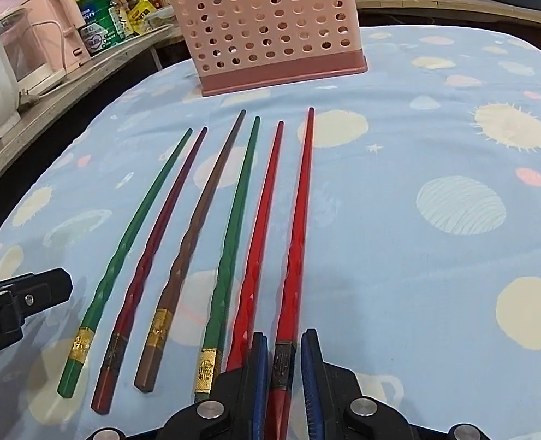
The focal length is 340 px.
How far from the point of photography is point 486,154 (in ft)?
0.592

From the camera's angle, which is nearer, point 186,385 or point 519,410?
point 519,410

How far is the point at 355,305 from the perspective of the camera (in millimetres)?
133

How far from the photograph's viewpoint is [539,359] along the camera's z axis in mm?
90

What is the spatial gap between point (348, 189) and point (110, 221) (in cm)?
16.7

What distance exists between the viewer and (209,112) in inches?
12.50

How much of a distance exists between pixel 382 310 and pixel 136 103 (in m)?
0.442

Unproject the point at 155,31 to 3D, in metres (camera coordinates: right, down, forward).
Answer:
(-0.259, -0.432, 0.650)

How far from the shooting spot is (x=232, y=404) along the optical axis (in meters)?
0.077

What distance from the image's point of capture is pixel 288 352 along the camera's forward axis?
0.122 m

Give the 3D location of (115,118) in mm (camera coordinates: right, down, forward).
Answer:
(-213, -145, 420)

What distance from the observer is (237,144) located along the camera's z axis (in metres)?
0.254

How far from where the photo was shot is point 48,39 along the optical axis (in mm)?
577

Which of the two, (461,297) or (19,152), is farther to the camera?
(19,152)

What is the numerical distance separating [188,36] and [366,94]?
7.95 inches

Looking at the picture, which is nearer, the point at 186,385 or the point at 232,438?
the point at 232,438

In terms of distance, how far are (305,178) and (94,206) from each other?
6.86 inches

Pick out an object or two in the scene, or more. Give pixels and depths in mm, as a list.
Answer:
- holder [268, 23]: 297 mm
